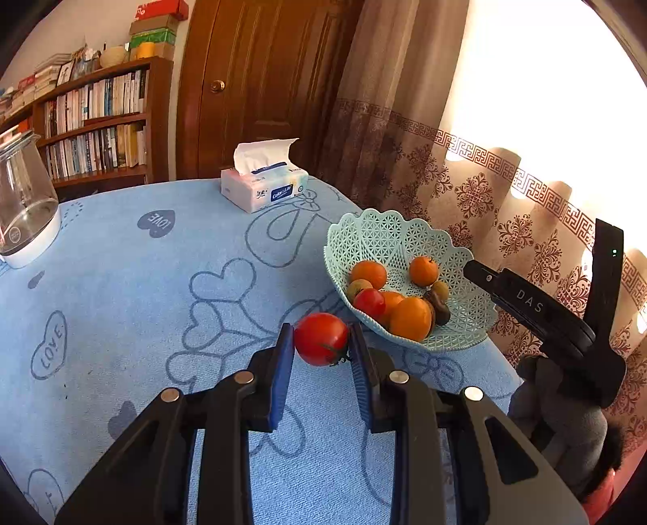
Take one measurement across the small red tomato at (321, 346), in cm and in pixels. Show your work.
Physical size ≈ 2.6 cm
Edges: (321, 312), (321, 366)
Size in pixels = 366 - 312 = 54 px
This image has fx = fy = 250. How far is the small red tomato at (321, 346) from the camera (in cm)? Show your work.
Depth = focal length * physical size / size in pixels = 250 * 2.6 / 54 = 12.0 cm
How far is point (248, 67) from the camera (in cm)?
88.9
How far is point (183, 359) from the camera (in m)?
0.178
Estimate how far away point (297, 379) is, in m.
0.190
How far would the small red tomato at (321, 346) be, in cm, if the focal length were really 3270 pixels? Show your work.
Depth = focal length * physical size / size in pixels = 3270 * 2.6 / 54 = 157.4 cm
